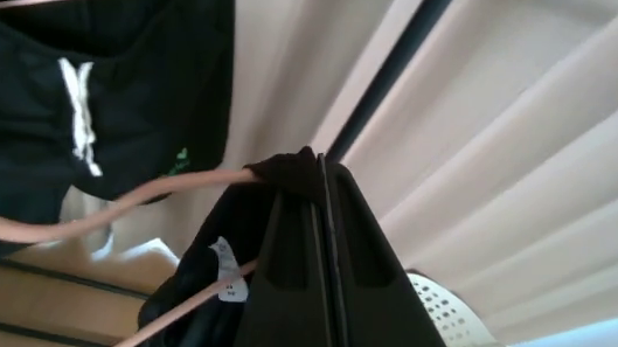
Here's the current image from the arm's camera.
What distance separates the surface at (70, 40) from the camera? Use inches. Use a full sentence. The distance between the camera and the surface at (70, 40) comes out to 14.9 inches.
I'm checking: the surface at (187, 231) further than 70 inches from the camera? no
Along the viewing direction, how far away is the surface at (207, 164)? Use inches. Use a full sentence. Measured from the camera, the surface at (207, 164) is 29.0 inches away.
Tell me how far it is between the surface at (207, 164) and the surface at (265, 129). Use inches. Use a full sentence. Measured point to point, the surface at (207, 164) and the surface at (265, 129) are 5.6 inches apart.
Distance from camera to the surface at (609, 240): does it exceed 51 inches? no
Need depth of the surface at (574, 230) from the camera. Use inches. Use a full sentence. The surface at (574, 230) appears at a camera distance of 33.7 inches.
